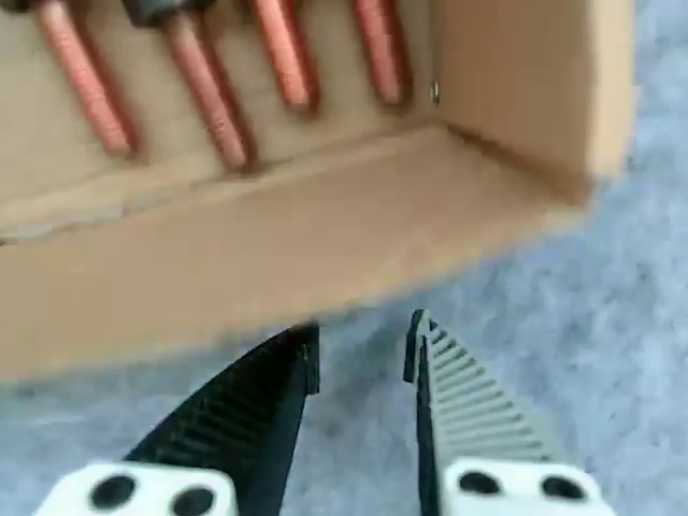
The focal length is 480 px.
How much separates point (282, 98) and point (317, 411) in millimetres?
86

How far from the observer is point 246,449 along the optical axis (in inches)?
3.30

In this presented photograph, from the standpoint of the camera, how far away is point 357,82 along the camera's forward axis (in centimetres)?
10.9

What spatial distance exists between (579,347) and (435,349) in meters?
0.048

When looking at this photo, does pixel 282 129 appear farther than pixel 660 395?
No

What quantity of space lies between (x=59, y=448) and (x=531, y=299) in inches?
5.67

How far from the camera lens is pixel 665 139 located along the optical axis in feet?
0.359

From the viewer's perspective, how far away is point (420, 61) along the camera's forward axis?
0.353 feet

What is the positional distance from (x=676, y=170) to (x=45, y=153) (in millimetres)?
147

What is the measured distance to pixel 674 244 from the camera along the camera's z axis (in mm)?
119

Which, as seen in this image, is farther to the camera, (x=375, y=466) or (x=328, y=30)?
(x=375, y=466)

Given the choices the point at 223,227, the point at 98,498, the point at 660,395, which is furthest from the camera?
the point at 660,395

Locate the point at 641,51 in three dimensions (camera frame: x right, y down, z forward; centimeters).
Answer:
(6.3, -4.3, 10.2)

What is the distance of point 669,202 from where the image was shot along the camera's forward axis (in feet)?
0.377

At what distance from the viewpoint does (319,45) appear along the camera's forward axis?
0.107m

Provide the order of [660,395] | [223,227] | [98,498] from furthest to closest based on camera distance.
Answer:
[660,395], [223,227], [98,498]

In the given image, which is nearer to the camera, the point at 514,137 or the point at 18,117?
the point at 514,137

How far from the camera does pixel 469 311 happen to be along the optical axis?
0.127m

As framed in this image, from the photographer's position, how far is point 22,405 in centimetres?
14.2

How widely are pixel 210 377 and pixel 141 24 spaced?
9.0cm

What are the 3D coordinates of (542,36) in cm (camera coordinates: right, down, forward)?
(2.4, -2.6, 5.8)

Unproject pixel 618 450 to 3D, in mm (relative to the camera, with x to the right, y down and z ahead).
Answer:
(81, 57, 143)

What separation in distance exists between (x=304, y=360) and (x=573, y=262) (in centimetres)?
7.1
